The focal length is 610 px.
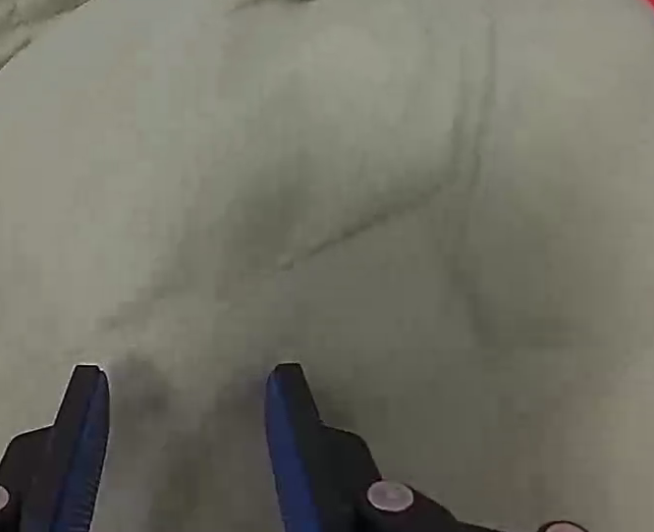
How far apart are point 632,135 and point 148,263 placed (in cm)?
13.1

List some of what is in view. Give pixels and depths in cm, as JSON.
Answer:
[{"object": "garment", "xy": [160, 172], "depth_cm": 14.0}]

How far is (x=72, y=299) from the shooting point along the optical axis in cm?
14.1

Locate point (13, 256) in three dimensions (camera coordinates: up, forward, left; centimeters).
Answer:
(0.2, 14.5, 8.3)

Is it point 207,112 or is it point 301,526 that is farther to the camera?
point 207,112

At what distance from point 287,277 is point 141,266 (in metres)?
0.035

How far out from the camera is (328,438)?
99mm

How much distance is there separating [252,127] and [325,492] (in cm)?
8.9

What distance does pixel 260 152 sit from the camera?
14.1cm

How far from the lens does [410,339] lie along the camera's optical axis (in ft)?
0.459

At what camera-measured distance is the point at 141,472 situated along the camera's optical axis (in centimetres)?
13.4

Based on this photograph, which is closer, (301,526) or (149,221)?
(301,526)

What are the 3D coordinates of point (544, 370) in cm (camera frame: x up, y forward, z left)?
(-2.5, 13.9, -5.4)

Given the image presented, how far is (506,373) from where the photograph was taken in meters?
0.139

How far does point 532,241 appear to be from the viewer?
0.472 ft

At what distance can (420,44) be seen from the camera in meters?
0.152

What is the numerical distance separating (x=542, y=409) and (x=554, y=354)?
0.013 metres
